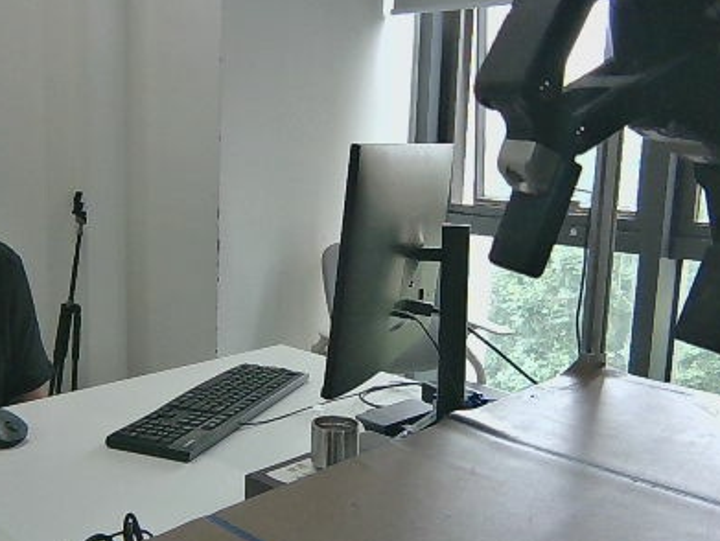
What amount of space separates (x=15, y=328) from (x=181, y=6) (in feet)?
4.03

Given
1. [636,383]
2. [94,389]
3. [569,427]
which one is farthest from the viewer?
[94,389]

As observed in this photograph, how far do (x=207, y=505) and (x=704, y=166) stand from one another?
826mm

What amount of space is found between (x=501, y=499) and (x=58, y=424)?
735 mm

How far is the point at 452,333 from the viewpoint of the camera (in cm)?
123.5

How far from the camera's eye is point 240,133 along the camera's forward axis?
7.831 feet

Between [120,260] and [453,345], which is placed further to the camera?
[120,260]

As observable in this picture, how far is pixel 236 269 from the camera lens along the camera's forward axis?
2.43m

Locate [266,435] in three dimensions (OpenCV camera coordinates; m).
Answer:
(-0.142, 0.250, 1.289)

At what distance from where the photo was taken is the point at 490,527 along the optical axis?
2.678ft

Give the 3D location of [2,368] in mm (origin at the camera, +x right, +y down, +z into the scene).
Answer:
(-606, 167, 1417)

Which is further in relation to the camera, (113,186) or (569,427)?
(113,186)

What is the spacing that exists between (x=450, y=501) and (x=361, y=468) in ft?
0.38

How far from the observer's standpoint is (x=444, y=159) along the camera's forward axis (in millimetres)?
1380

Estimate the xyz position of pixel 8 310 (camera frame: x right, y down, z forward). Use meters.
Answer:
(-0.600, 0.068, 1.426)

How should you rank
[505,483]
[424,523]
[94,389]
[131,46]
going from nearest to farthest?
[424,523], [505,483], [94,389], [131,46]

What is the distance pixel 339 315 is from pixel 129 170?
5.481 feet

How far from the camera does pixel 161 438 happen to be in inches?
47.41

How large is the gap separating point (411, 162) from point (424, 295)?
23.7 cm

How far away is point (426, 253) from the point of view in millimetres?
1266

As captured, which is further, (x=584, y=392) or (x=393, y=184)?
(x=584, y=392)

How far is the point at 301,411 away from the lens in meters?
1.40

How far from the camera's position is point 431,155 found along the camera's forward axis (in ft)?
4.28
